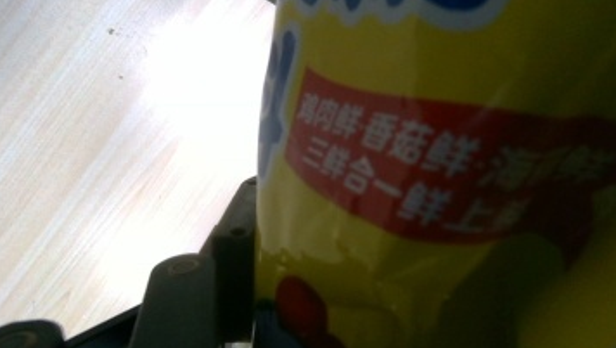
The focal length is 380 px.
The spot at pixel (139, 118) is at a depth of 9 inches.
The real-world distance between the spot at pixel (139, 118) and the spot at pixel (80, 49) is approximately 2 inches.
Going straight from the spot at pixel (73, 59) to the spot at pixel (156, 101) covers 2 inches.
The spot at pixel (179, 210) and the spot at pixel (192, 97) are 4 inches apart.
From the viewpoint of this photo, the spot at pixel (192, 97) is 10 inches away.
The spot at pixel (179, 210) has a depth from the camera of 12 inches.
